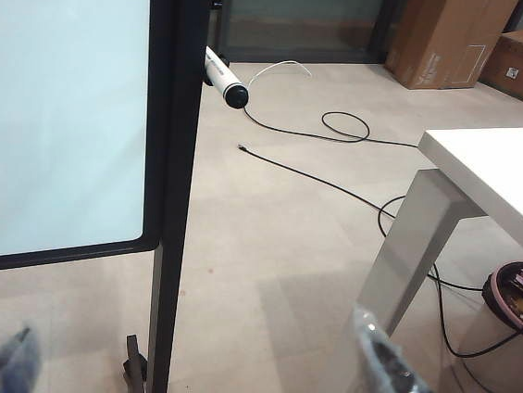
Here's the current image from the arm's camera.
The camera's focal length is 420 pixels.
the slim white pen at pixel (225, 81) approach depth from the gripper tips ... 19.3 centimeters.
